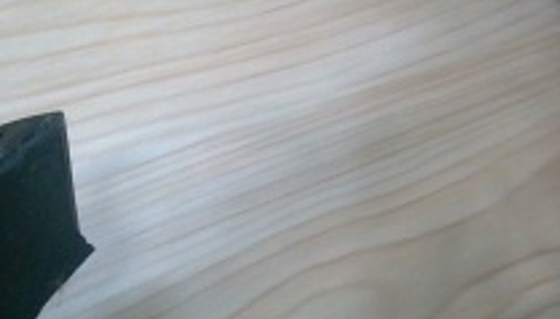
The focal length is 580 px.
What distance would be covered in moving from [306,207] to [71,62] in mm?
67

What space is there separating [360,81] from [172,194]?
0.054 metres

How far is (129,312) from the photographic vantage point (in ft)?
0.377

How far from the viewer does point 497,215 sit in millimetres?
129

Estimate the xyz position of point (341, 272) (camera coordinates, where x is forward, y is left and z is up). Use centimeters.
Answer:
(12.1, -1.3, -2.3)

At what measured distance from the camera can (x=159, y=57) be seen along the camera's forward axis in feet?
0.470

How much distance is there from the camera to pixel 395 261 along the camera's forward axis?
12.3cm

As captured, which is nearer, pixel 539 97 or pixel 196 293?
pixel 196 293

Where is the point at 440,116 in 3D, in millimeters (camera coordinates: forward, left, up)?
(140, -39, 11)

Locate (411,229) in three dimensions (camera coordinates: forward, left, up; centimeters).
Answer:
(12.6, -2.9, -1.5)

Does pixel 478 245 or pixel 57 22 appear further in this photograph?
pixel 57 22

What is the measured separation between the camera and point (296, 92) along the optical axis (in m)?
0.141

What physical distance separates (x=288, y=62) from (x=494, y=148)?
55mm

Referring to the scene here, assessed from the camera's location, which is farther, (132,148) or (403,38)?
(403,38)

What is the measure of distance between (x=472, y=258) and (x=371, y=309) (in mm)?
25

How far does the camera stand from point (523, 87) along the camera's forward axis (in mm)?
146

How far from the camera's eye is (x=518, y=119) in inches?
5.57

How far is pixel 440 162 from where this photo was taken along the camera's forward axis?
13.5 cm

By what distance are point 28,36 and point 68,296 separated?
67mm

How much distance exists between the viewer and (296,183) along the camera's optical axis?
13.0cm

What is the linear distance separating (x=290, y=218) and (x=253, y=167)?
0.015 m
